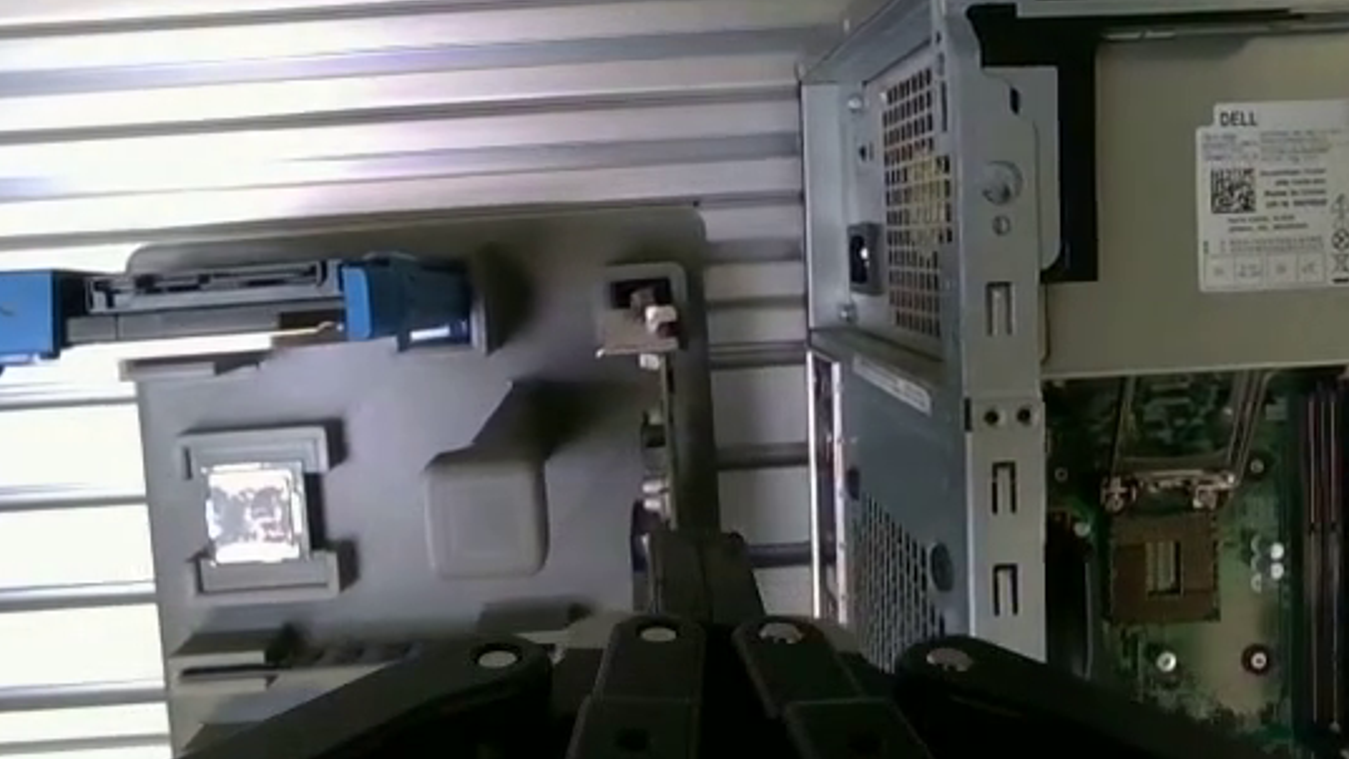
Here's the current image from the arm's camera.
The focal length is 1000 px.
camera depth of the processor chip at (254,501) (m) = 0.362
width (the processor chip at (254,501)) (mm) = 36
